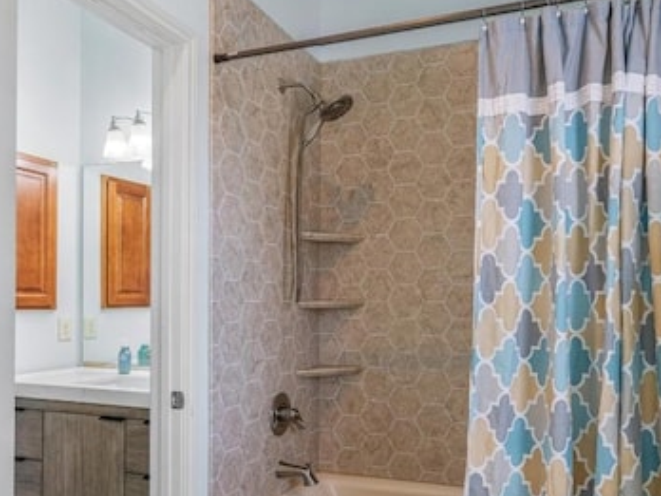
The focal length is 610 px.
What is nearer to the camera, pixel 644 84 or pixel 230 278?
pixel 644 84

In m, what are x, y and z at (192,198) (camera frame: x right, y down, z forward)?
(-0.44, -0.16, 2.08)

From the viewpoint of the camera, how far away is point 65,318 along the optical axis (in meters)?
3.41

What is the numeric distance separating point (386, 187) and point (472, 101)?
52cm

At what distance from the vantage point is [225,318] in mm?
2201

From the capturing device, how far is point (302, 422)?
8.44 feet

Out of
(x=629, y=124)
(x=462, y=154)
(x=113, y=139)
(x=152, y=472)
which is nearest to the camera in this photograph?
(x=629, y=124)

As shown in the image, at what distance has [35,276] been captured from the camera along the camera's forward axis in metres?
3.26

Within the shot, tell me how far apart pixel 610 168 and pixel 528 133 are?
267mm

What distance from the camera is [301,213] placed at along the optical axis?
9.03 feet

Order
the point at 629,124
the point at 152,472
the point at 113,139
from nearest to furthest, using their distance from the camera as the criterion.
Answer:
the point at 629,124 < the point at 152,472 < the point at 113,139

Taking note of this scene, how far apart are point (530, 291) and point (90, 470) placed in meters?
2.00

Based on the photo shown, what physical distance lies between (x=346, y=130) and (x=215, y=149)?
86 cm

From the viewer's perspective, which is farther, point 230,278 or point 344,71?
point 344,71

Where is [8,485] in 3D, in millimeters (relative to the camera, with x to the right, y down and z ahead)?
(-634, 474, 1231)

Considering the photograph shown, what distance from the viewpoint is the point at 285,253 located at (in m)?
2.61

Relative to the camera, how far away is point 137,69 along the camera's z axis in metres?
3.46

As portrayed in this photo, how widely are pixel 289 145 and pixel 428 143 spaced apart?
605 millimetres

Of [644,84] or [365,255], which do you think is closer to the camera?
[644,84]

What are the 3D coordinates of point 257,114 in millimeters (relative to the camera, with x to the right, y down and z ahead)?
(-272, -506, 2454)

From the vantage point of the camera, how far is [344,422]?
2.77m

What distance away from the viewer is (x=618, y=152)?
163 cm

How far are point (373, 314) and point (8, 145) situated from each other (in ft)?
5.76
